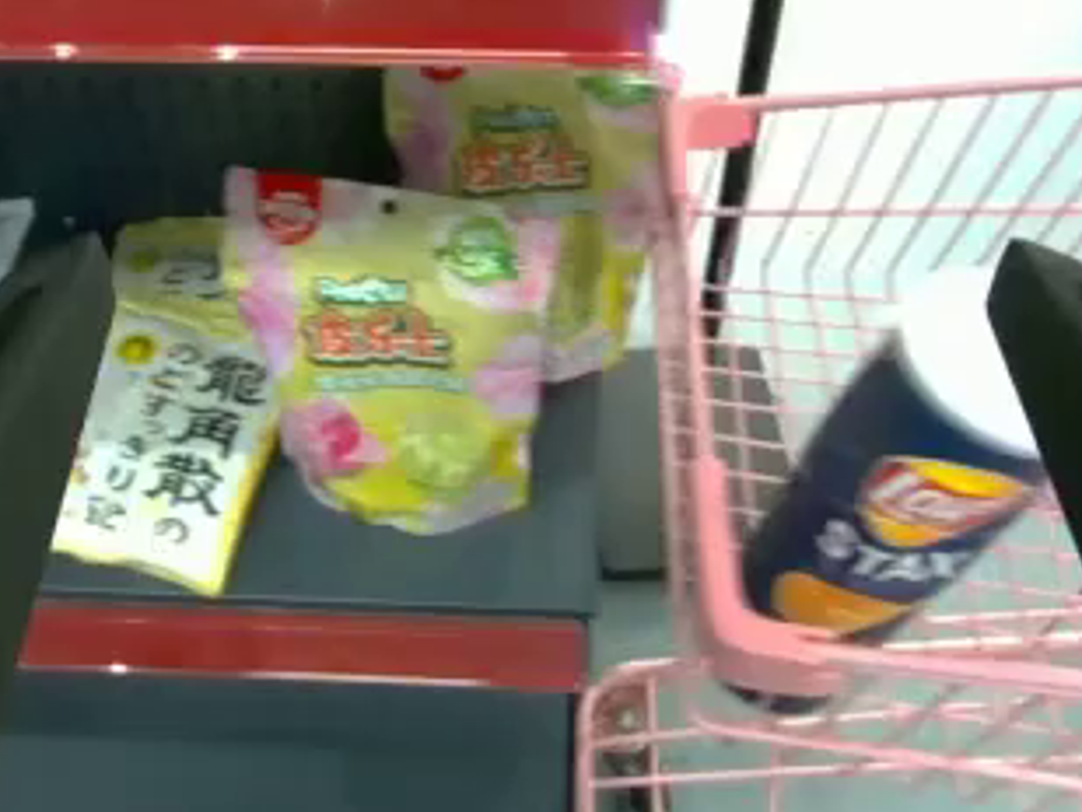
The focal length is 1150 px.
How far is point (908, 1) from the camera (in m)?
1.96
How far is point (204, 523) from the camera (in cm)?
64.2
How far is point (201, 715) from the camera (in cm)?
98.5
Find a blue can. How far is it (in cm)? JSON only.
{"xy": [919, 474], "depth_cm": 35.5}
